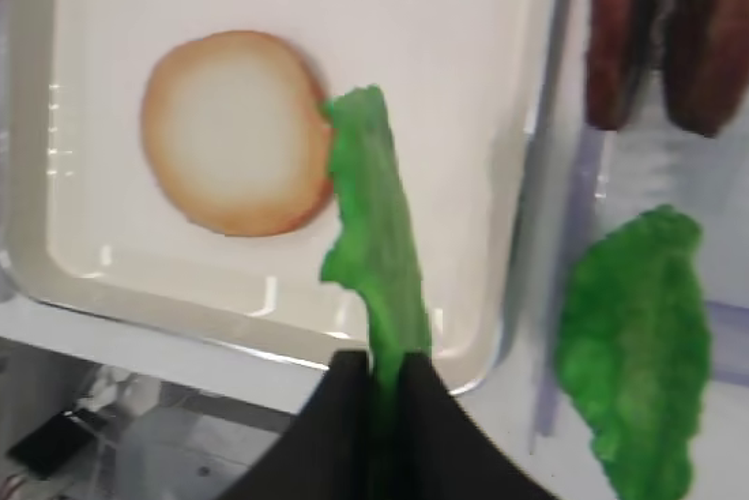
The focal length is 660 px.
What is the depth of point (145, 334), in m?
0.360
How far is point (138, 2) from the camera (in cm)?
33.0
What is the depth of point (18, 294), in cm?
37.0
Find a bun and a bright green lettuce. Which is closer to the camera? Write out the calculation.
Bun: pixel (236, 134), depth ≈ 31.1 cm
Bright green lettuce: pixel (632, 349), depth ≈ 24.8 cm
Comparison: 24.8 < 31.1
Closer: bright green lettuce
